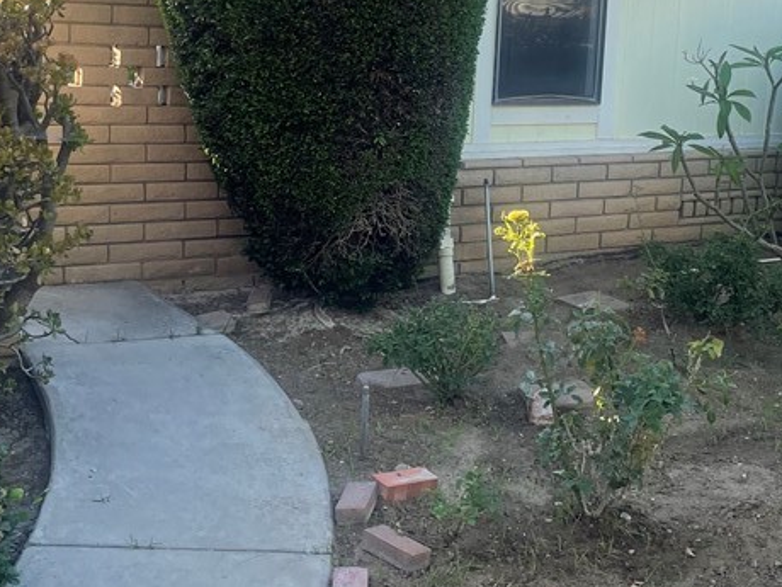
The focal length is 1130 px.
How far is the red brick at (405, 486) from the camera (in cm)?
410.2
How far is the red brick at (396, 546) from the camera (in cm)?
365.0
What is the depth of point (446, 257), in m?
6.65
